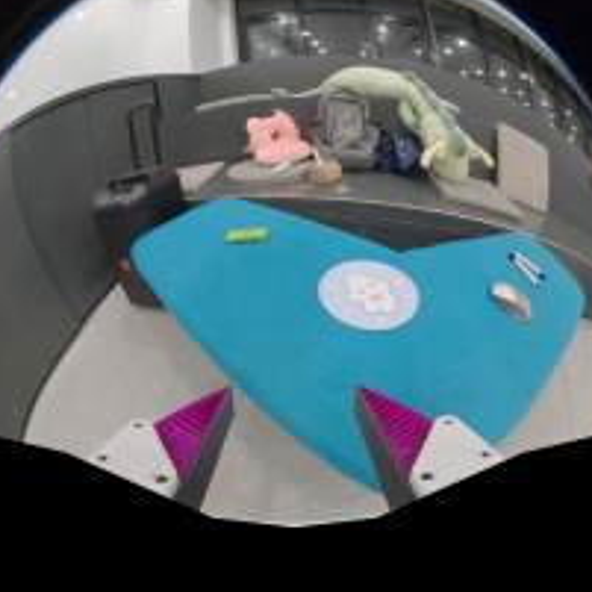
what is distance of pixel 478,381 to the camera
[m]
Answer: About 0.322 metres
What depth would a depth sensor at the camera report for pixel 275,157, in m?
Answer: About 1.113 metres
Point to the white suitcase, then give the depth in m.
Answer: No white suitcase in view
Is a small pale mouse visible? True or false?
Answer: True
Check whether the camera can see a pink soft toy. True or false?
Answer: True
